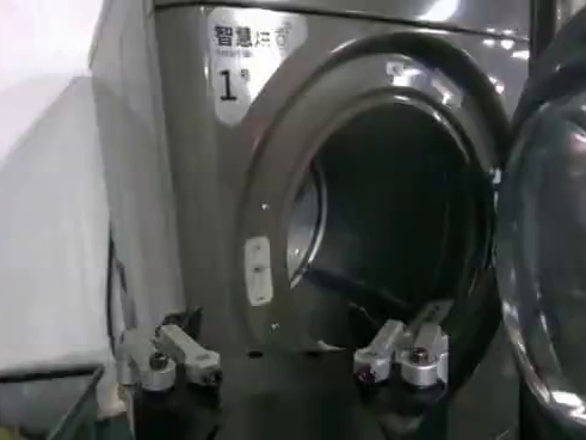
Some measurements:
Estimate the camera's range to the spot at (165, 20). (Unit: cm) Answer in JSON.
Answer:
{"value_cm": 42.5}
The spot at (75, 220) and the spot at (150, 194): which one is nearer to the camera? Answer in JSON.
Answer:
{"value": "spot at (150, 194)"}
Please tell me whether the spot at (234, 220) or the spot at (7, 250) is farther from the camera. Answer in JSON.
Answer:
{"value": "spot at (7, 250)"}
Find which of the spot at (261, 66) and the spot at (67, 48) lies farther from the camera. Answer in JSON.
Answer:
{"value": "spot at (67, 48)"}
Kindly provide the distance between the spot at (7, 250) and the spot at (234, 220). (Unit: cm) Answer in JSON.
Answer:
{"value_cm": 86.2}
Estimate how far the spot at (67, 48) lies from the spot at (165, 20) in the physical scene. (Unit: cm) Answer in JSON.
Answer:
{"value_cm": 83.0}
